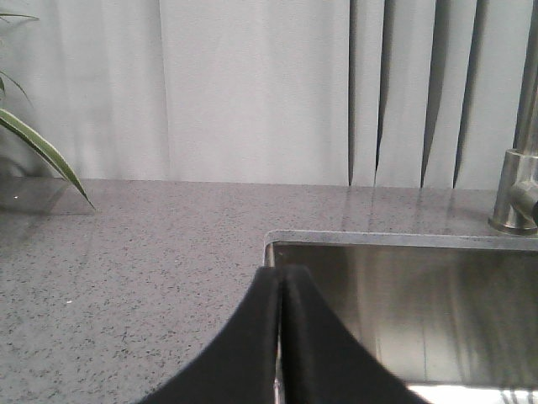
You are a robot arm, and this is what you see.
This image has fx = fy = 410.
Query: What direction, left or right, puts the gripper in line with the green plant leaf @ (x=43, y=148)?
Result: Left
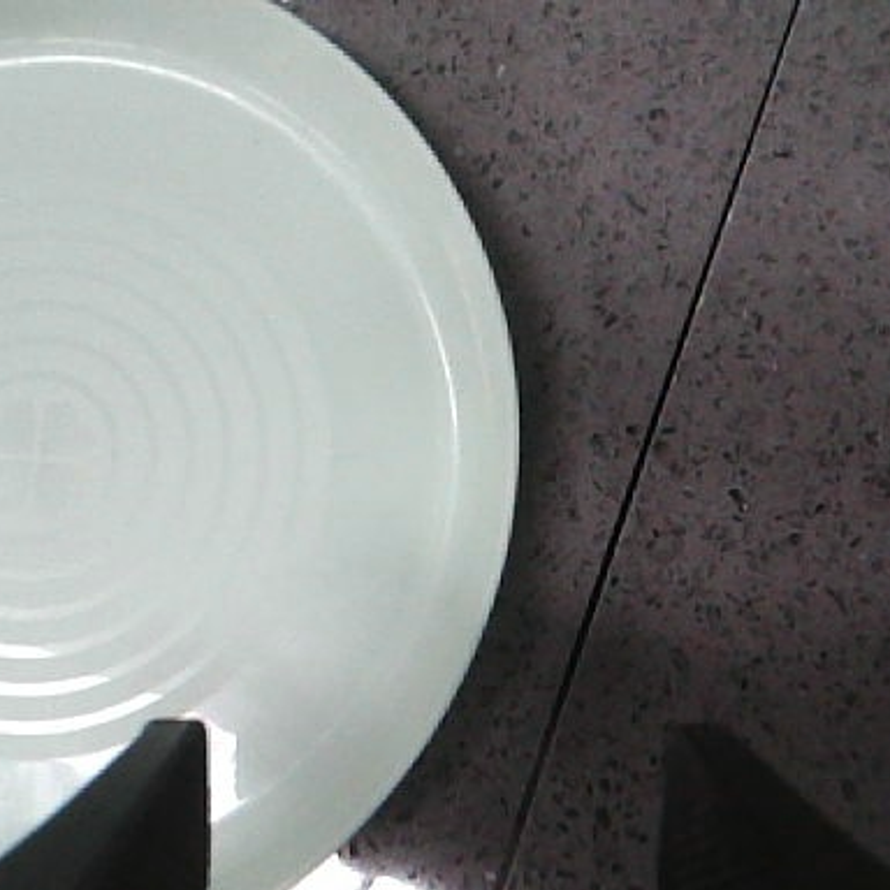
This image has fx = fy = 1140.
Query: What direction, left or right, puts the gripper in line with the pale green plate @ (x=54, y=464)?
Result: Left
